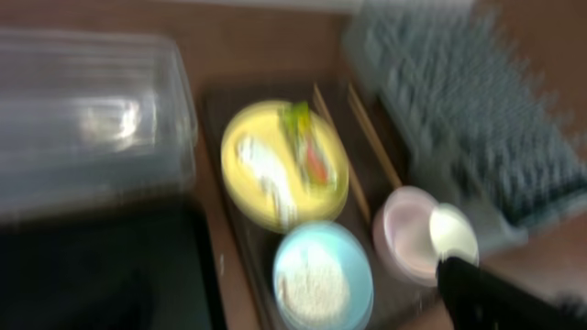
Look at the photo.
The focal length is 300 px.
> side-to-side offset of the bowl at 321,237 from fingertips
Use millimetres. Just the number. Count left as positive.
-32
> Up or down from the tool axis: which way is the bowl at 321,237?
down
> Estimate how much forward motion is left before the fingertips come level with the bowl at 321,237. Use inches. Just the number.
8.8
